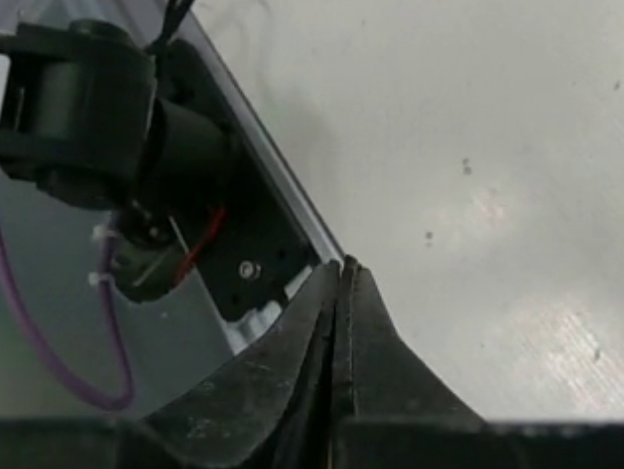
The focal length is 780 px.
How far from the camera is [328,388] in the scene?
3.57 inches

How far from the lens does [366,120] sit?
0.444 meters

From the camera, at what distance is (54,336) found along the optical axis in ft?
1.890

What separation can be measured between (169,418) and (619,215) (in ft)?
1.014

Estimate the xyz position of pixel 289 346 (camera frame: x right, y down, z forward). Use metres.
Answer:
(-0.003, 0.014, 0.103)

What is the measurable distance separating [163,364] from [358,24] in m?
0.242

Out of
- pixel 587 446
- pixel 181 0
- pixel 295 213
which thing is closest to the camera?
pixel 587 446

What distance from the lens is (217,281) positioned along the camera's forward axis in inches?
18.75

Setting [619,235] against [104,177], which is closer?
[619,235]

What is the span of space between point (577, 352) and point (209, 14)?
0.341 meters

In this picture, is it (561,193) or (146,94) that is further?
(146,94)

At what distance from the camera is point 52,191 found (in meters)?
0.393

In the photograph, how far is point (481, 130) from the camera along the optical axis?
39.8 centimetres

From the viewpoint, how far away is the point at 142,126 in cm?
39.5

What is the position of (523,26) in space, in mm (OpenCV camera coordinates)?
(110, -108, 393)

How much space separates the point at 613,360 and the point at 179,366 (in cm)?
26.5

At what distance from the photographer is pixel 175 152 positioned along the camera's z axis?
432 millimetres

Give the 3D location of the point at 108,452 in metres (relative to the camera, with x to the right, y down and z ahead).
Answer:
(-0.009, 0.009, 0.035)

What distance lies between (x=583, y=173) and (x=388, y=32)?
0.148 metres

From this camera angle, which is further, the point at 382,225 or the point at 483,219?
the point at 382,225

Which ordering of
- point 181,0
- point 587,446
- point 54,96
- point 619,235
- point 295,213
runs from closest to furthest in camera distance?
point 587,446 → point 619,235 → point 54,96 → point 295,213 → point 181,0

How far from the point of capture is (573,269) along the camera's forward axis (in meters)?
0.356

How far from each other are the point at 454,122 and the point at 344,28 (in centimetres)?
10.3
